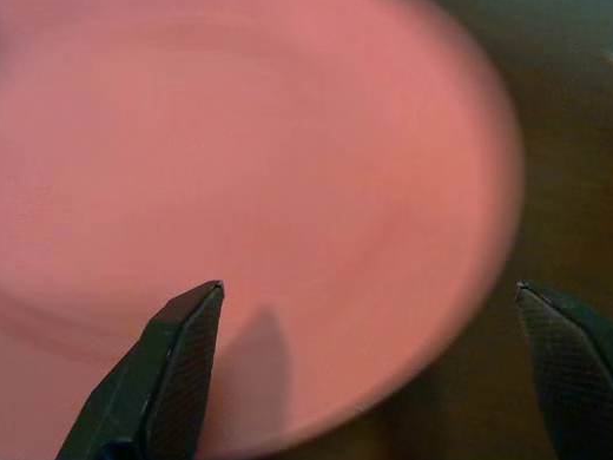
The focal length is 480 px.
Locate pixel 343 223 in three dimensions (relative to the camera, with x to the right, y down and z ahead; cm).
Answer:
(1.2, -0.2, 14.8)

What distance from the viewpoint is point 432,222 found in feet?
0.466

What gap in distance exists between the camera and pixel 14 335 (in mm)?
121

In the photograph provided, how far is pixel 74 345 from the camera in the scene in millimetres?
122

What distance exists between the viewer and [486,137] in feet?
0.537

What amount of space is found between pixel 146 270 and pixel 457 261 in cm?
8.8

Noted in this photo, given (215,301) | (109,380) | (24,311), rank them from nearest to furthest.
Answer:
(109,380) → (215,301) → (24,311)

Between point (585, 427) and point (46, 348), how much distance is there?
11.9 cm

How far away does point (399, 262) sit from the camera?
5.33 inches

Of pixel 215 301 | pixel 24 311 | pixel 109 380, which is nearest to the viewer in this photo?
pixel 109 380

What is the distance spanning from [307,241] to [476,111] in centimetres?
8.0

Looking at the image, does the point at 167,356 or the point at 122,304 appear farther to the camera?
the point at 122,304

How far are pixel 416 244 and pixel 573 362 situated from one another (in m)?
0.061

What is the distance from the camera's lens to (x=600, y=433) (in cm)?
7.5

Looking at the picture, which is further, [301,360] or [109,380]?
[301,360]

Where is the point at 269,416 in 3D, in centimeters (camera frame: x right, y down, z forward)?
(-0.8, 4.2, 10.6)

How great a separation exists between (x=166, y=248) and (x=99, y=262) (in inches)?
0.74

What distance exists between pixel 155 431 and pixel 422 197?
0.348 ft

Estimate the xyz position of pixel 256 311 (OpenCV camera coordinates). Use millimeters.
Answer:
(-13, 22, 129)

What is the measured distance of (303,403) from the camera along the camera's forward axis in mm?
108

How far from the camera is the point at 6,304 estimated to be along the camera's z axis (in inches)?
5.01

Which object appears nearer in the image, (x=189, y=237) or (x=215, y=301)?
(x=215, y=301)

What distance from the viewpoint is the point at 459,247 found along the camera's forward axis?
5.29 inches
